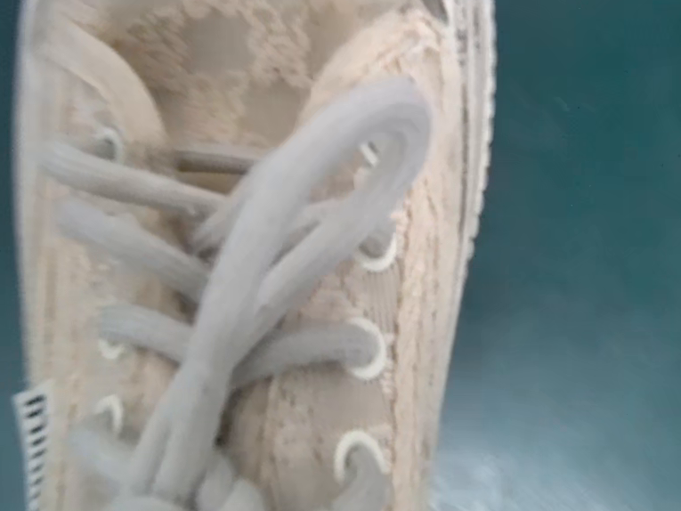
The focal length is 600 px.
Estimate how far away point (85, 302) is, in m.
0.100
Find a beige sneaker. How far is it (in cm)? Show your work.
Position in the image: (256, 41)
Edges: (22, 291), (447, 363)
Span in the image = √((447 - 22)² + (363 - 291)²) = 431 px
Real span ≈ 7.7 cm
Distance from the camera = focal length · real span / span in the image = 600 · 7.7 / 431 = 10.7 cm
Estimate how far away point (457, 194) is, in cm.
10.3
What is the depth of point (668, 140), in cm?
16.5
